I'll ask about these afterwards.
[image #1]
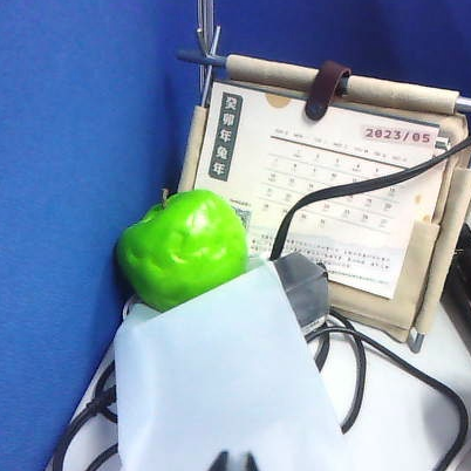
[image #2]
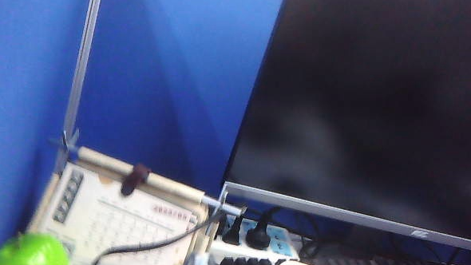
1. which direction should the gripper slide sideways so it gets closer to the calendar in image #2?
Left
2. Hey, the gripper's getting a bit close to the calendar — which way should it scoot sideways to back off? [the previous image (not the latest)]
Left
